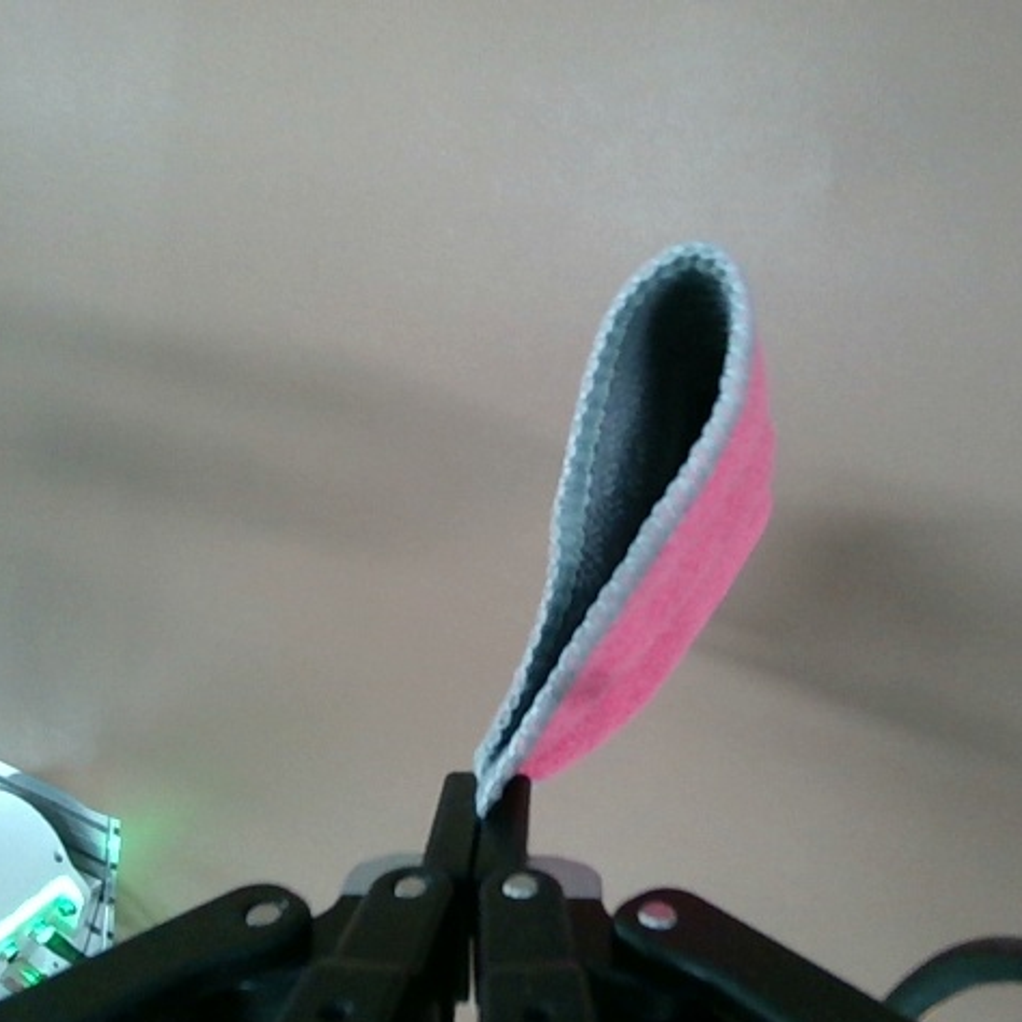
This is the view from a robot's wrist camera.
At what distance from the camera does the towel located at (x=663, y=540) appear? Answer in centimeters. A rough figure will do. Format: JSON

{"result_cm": 16}

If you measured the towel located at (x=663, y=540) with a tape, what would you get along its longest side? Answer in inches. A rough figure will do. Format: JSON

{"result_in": 4}

